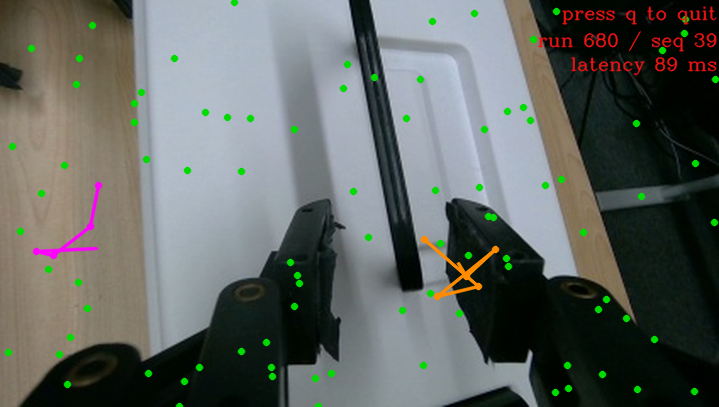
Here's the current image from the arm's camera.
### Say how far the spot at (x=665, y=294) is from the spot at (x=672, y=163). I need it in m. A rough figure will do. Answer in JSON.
{"answer_m": 0.6}

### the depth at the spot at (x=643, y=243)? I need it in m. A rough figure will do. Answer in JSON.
{"answer_m": 1.4}

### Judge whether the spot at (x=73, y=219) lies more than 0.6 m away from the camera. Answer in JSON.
{"answer": false}

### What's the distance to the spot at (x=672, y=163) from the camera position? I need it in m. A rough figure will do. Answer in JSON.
{"answer_m": 1.5}

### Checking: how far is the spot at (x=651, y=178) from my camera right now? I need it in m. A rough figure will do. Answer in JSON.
{"answer_m": 1.5}

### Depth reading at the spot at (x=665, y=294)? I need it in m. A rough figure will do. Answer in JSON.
{"answer_m": 1.3}

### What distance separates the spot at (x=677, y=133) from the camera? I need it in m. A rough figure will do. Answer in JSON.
{"answer_m": 1.6}

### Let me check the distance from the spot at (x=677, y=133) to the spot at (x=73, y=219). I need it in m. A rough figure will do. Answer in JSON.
{"answer_m": 2.1}

